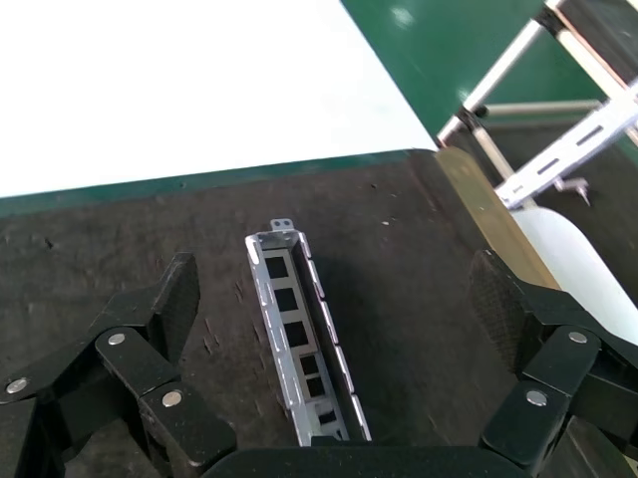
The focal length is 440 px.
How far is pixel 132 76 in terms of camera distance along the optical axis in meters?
0.370

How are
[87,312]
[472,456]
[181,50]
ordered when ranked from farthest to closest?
[181,50] > [87,312] > [472,456]

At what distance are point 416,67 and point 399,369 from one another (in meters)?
1.535

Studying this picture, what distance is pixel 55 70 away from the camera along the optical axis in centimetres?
33.2

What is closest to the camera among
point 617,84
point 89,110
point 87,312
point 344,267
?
point 87,312

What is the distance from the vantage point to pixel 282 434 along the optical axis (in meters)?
0.206

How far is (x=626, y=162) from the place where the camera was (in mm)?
1306

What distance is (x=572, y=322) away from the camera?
115 mm

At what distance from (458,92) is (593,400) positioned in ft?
5.309

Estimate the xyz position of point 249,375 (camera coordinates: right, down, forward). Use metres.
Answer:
(-0.035, 0.069, 0.216)

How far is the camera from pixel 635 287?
1053 mm

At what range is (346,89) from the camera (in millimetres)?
516

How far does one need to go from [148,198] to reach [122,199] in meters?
0.014

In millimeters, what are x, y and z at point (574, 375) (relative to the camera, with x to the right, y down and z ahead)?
(53, 29, 91)

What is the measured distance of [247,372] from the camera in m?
0.216

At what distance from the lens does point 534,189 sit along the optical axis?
468mm

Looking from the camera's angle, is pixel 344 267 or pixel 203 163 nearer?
pixel 344 267

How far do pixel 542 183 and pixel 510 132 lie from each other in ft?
2.498

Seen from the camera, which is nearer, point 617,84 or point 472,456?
point 472,456

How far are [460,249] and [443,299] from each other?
0.047 metres

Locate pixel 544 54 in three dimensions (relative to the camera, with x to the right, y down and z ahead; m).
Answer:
(0.780, -0.640, 1.516)

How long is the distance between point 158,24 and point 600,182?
1.214 meters

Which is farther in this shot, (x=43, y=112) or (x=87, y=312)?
(x=43, y=112)
